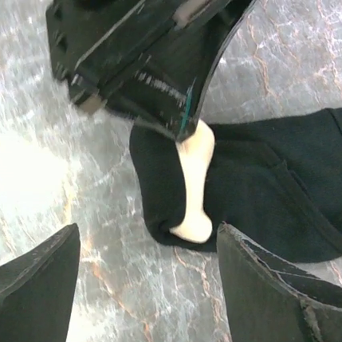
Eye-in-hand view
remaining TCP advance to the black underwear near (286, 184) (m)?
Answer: Approx. 0.054 m
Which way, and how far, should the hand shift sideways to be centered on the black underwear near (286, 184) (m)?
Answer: 0.083 m to the right
